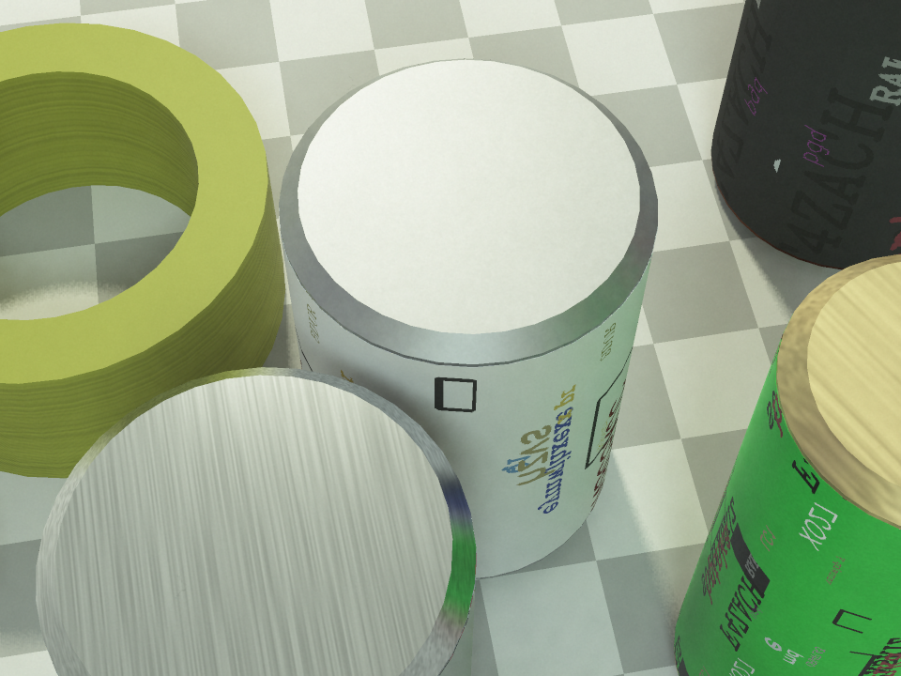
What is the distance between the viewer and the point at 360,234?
0.28 meters

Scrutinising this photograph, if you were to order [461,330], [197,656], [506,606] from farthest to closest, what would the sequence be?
1. [506,606]
2. [461,330]
3. [197,656]

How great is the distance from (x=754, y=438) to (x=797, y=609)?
34 millimetres

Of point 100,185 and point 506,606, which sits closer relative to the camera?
point 506,606

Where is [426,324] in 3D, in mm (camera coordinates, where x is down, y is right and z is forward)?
(-2, -4, 270)

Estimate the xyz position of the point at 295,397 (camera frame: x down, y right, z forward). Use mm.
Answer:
(11, -27, 262)

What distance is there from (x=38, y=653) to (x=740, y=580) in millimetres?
170

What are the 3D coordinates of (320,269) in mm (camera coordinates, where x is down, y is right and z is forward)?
(-13, -24, 277)

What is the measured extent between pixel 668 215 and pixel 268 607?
215 mm

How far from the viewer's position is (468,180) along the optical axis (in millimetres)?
287

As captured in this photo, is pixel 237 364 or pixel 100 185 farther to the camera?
pixel 100 185

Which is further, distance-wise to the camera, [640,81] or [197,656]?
[640,81]

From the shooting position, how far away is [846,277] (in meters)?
0.25

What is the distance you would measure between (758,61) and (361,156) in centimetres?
12.8

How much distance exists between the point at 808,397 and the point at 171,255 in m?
0.17

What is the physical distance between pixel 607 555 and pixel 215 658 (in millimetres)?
149

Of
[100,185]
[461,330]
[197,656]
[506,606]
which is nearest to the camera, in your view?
[197,656]

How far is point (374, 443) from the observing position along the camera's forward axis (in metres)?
0.26

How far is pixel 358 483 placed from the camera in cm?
25.3

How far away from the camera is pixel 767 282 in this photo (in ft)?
1.34

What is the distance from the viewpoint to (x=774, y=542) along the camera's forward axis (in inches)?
10.20

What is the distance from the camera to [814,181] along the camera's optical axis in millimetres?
379

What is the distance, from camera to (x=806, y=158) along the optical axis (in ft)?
1.23
